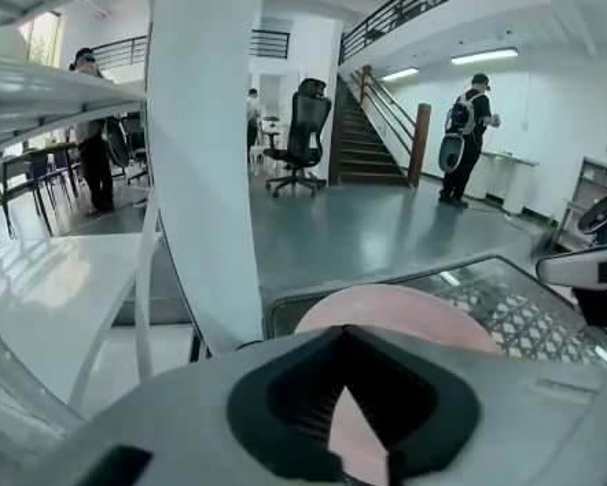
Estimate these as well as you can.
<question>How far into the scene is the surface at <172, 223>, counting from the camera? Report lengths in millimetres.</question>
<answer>482 millimetres</answer>
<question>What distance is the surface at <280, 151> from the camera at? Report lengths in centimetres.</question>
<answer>197.7 centimetres</answer>
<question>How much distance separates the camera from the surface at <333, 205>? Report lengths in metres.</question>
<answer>1.941 metres</answer>
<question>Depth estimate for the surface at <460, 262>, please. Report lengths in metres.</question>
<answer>0.424 metres</answer>
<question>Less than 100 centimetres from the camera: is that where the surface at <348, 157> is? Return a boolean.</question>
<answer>false</answer>
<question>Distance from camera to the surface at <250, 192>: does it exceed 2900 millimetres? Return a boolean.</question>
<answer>false</answer>
